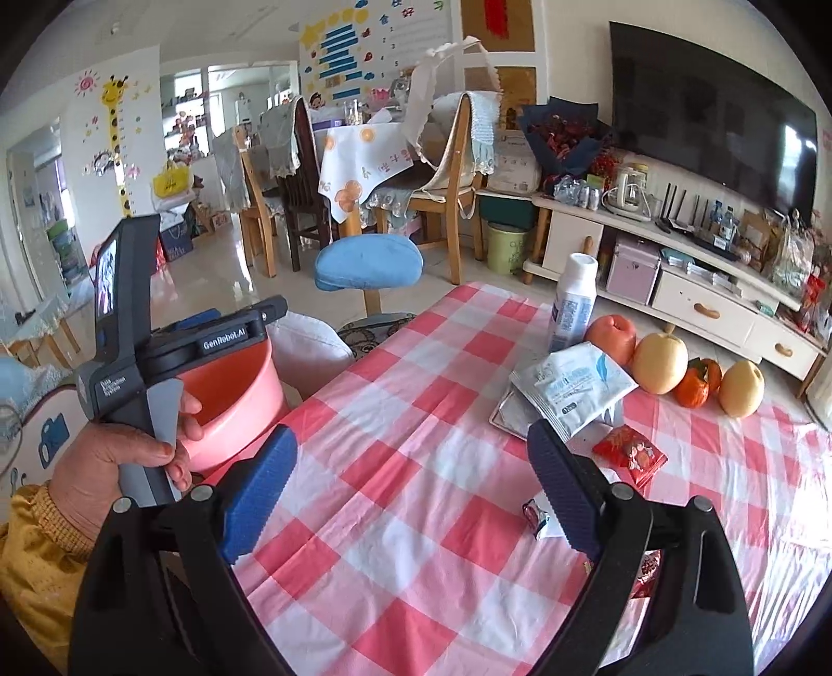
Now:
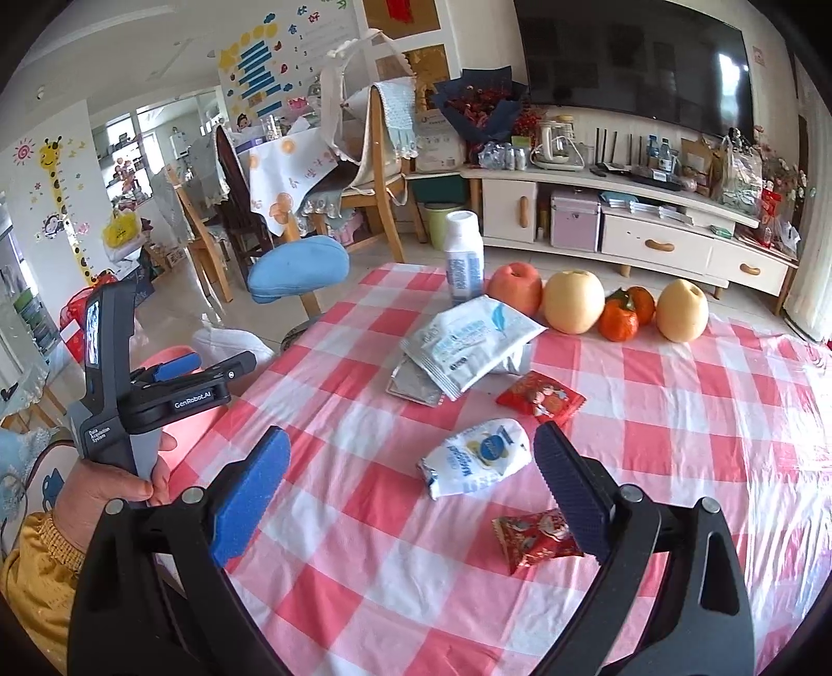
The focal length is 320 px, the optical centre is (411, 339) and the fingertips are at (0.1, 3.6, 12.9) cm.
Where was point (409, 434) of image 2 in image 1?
[513, 471]
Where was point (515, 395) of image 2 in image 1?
[613, 447]
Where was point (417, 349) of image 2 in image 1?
[530, 386]
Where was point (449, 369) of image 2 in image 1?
[560, 412]
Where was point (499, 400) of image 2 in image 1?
[595, 449]
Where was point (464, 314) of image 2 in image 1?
[573, 358]
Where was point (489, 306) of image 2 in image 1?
[594, 354]
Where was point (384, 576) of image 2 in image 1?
[482, 613]
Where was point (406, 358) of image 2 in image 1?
[514, 392]
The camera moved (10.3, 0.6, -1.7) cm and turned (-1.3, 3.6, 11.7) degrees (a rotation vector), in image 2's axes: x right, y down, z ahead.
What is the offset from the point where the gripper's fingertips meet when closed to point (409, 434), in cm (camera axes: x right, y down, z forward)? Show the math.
Match in image 1: (513, 471)
Lens distortion: too large to triangulate
Depth by eye ≈ 29.7 cm
Right of the camera ≈ -0.1 cm
Down from the camera ≈ 9.1 cm
Offset = (right, down, depth) - fingertips = (-0.1, 9.1, 29.7) - (0.1, 3.6, 12.9) = (-0.2, 5.5, 16.8) cm
Between the fingers? no
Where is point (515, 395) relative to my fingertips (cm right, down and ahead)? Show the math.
Match in image 1: (613, 447)
Lens distortion: too large to triangulate
Depth by eye ≈ 29.0 cm
Right of the camera ≈ 10.0 cm
Down from the camera ≈ 5.4 cm
Offset = (right, down, depth) - fingertips = (10.0, 5.4, 29.0) - (0.1, 3.6, 12.9) = (9.9, 1.8, 16.1) cm
Between the fingers? no
